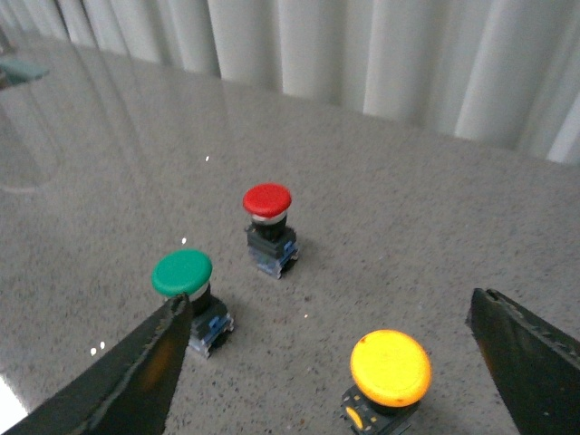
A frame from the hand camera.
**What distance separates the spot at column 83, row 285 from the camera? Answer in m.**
It's roughly 0.325 m from the lens.

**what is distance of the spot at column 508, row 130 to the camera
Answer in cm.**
About 48.2 cm from the camera.

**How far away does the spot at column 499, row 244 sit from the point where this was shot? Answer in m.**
0.339 m.

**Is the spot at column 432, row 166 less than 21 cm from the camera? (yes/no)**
no

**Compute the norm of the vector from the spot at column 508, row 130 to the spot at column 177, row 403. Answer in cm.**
About 50.6 cm apart.

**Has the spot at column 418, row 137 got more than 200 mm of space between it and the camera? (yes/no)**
yes

